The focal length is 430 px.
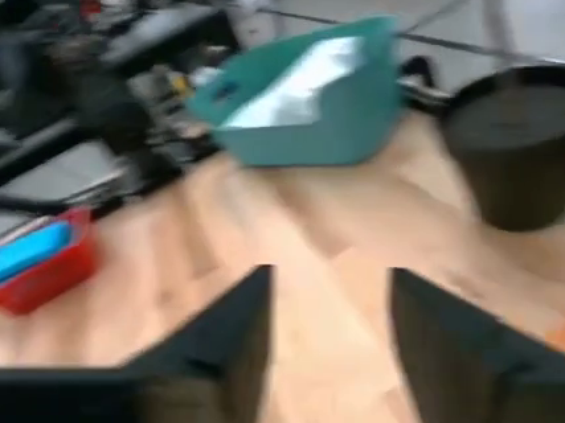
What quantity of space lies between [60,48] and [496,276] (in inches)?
15.92

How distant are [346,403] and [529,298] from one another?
0.155 m

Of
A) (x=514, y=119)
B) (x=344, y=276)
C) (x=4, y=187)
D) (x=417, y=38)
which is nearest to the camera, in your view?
(x=514, y=119)

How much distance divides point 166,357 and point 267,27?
17.412 ft

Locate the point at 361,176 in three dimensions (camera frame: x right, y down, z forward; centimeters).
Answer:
(9.5, -4.2, 51.0)

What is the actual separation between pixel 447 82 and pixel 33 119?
244.0 centimetres

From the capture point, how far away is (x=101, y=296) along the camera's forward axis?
1.771 ft

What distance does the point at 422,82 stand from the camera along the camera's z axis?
620mm

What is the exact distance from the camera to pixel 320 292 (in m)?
0.397

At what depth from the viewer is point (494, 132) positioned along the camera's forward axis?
333 millimetres

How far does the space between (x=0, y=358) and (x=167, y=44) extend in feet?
2.731

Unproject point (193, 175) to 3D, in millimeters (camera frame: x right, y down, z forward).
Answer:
(-144, -59, 703)

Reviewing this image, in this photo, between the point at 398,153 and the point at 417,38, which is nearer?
the point at 398,153

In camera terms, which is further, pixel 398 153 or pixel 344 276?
pixel 398 153

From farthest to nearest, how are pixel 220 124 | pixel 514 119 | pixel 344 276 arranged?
pixel 220 124 > pixel 344 276 > pixel 514 119

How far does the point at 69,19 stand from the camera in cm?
36.9

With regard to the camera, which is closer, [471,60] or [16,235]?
[16,235]

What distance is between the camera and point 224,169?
0.675 meters

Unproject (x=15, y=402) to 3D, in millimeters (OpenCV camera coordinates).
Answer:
(-22, 16, 36)

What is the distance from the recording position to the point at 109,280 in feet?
1.838

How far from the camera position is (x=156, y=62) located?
1093 millimetres

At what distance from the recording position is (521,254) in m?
0.340

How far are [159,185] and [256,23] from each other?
4991 millimetres
